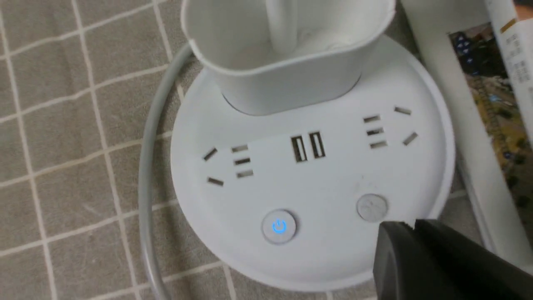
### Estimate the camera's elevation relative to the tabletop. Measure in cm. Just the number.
19.8

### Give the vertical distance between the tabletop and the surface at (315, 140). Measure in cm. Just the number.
2.6

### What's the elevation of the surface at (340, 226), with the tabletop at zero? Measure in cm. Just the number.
2.6

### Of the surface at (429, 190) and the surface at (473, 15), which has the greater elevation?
surface at (429, 190)

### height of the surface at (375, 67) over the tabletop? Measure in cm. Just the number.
2.7

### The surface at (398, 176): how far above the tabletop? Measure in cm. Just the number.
2.5

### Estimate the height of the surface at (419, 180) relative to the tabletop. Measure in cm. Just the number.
2.5

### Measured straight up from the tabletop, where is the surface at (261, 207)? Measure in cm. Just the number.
2.7

